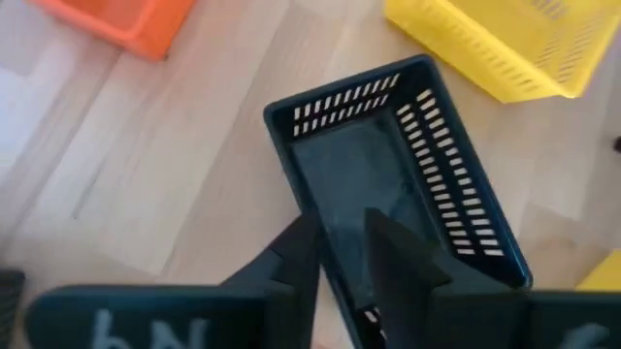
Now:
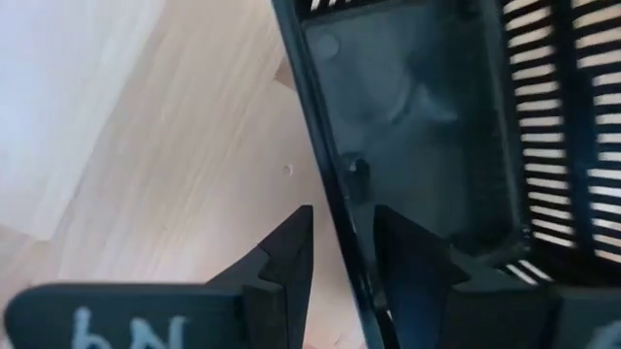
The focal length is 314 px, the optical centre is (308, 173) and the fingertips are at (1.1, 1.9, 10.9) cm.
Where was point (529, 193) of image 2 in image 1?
[449, 231]
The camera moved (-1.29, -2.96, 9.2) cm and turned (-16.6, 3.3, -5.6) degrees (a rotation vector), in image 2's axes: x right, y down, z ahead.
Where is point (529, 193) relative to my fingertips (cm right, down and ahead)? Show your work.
In image 1: (449, 231)
Lens distortion: small
Without the rotation = (449, 231) rotated by (16.6, -3.3, 5.6) degrees = (424, 151)
Shift in x = 424 - 529 = -105 px
Pixels from centre = 424 - 308 = 116 px
Depth = (focal length × move right - pixels from centre × move ahead) / shift = (314 × (-1.29) - 116 × 9.2) / (-105) = (-405.06 - 1067.2) / (-105) = -1472.26 / (-105) = 14.0 cm
Right of the camera = (x - centre x) × depth / focal length = (529 - 308) × 14.0 / 314 = 9.9 cm
Down from the camera = (y - centre y) × depth / focal length = (193 - 173) × 14.0 / 314 = 0.9 cm
Offset = (right, down, depth) - fingertips = (9.9, 0.9, 14.0) - (1.1, 1.9, 10.9) = (8.8, -1.0, 3.1) cm
Would closing now pinch that exact spot? no
